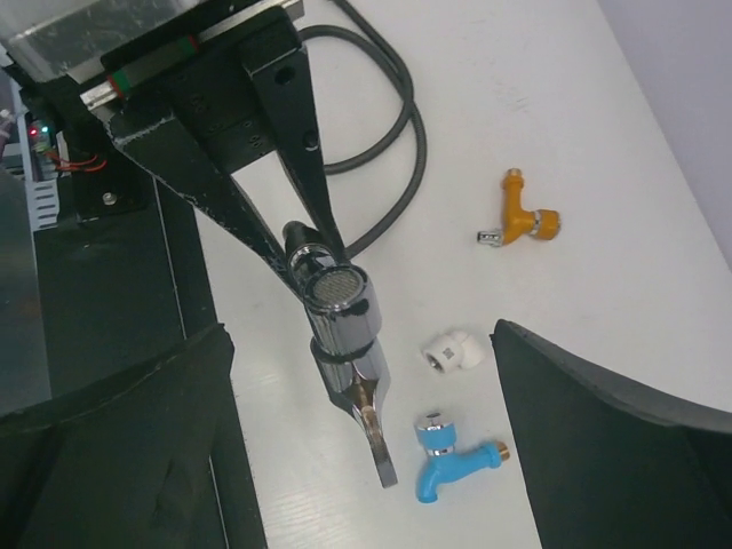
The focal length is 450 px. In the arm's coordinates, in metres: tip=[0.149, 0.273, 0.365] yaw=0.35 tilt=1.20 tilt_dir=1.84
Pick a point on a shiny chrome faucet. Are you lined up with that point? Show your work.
Shiny chrome faucet: at (351, 308)
Where the gripper would land, going straight down: (353, 342)
Offset right in the image ≈ -0.005 m
Offset up in the image ≈ 0.008 m
Image right, in the arm's axes = (cos(yaw), sin(yaw)) = (cos(0.35), sin(0.35)) = (0.939, 0.343)
Image up, in the arm's axes = (-sin(yaw), cos(yaw)) = (-0.343, 0.939)
Move = offset right × image right + offset up × image up = -0.005 × (0.939, 0.343) + 0.008 × (-0.343, 0.939) = (-0.007, 0.006) m
Goal = tip + move = (0.149, 0.273) + (-0.007, 0.006) = (0.142, 0.279) m
Length of the move = √((-0.007)² + 0.006²) = 0.009 m
Lined up (within 0.02 m)? 0.009 < 0.02, so yes
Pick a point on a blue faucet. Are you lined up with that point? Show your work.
Blue faucet: at (446, 468)
Where the gripper would land, going straight down: (353, 342)
Offset right in the image ≈ 0.152 m
Offset up in the image ≈ -0.076 m
Image right, in the arm's axes = (cos(yaw), sin(yaw)) = (cos(0.35), sin(0.35)) = (0.939, 0.343)
Image up, in the arm's axes = (-sin(yaw), cos(yaw)) = (-0.343, 0.939)
Move = offset right × image right + offset up × image up = 0.152 × (0.939, 0.343) + (-0.076) × (-0.343, 0.939) = (0.169, -0.019) m
Goal = tip + move = (0.149, 0.273) + (0.169, -0.019) = (0.318, 0.254) m
Length of the move = √(0.169² + (-0.019)²) = 0.170 m
Lined up (within 0.02 m)? 0.170 ≥ 0.02, so no
